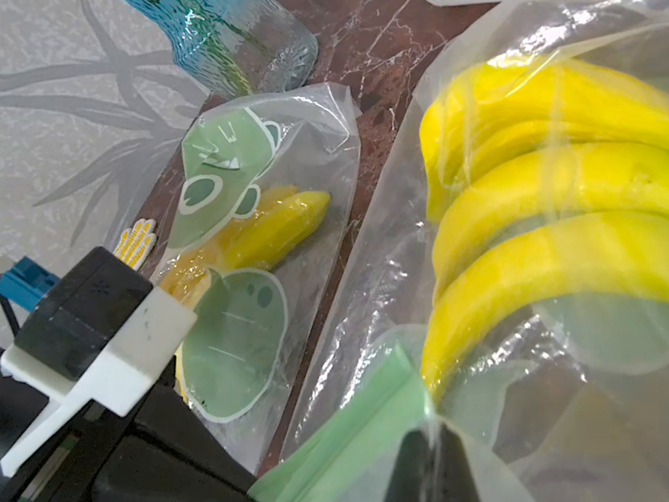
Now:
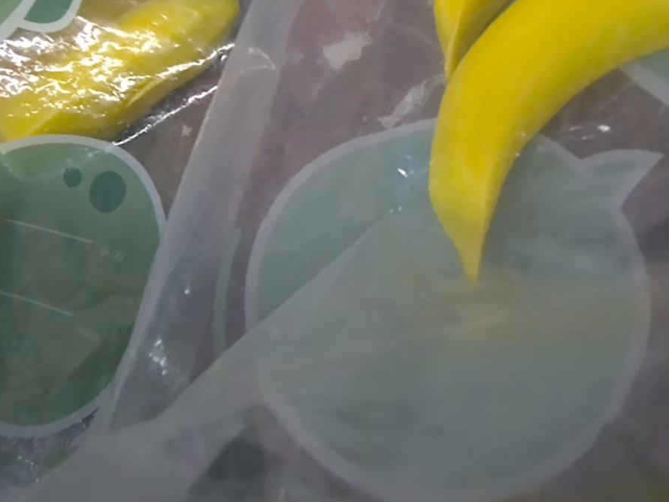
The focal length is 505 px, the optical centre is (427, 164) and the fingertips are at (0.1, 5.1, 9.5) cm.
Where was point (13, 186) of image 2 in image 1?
[225, 294]
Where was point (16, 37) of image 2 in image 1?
[231, 222]
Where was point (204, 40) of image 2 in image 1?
[310, 218]
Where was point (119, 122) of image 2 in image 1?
[272, 261]
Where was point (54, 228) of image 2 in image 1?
[240, 316]
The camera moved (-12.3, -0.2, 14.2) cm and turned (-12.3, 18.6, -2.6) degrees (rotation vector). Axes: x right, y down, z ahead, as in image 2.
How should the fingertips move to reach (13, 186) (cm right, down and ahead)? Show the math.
In image 1: (225, 294)
Lens distortion: small
With the camera's turn undone = (225, 294) rotated by (12.3, -18.6, 2.6) degrees = (4, 182)
Disparity in x = 4 − 13 = -9 px, too small to triangulate
Depth ≈ 20.3 cm
Right of the camera = (x − centre x) × depth ÷ focal length = (13 − 427) × 20.3 ÷ 505 = -16.6 cm
Down from the camera = (y − centre y) × depth ÷ focal length = (186 − 164) × 20.3 ÷ 505 = 0.9 cm
From the fingertips = (right, down, depth) − fingertips = (-16.6, 0.9, 20.3) − (0.1, 5.1, 9.5) = (-16.7, -4.2, 10.8) cm
Would the fingertips close on that exact spot? no
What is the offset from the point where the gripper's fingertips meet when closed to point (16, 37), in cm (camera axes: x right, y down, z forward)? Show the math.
In image 1: (231, 222)
Lens distortion: small, but non-square pixels can throw off triangulation
Depth ≈ 19.1 cm
Right of the camera ≈ -15.6 cm
Down from the camera ≈ -4.5 cm
From the fingertips = (right, down, depth) − fingertips = (-15.6, -4.5, 19.1) − (0.1, 5.1, 9.5) = (-15.7, -9.6, 9.6) cm
Would the fingertips close on that exact spot? no
